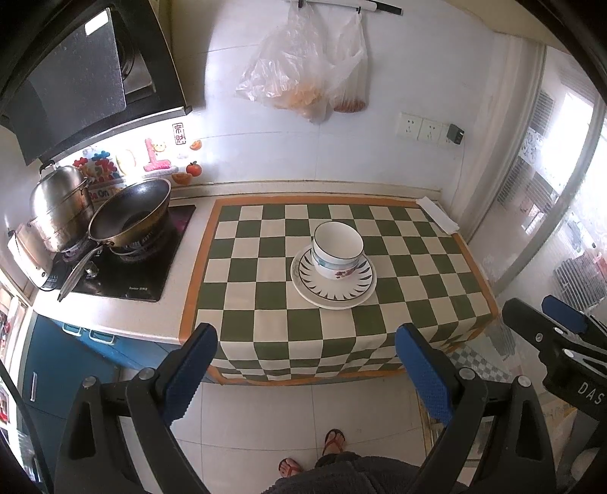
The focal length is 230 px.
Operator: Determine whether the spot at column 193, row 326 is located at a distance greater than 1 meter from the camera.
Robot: nope
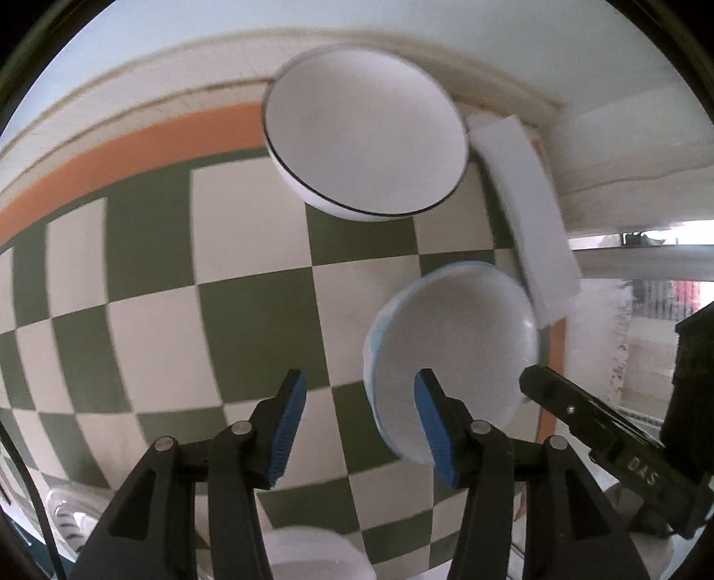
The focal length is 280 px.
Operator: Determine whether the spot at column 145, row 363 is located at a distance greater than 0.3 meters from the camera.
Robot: nope
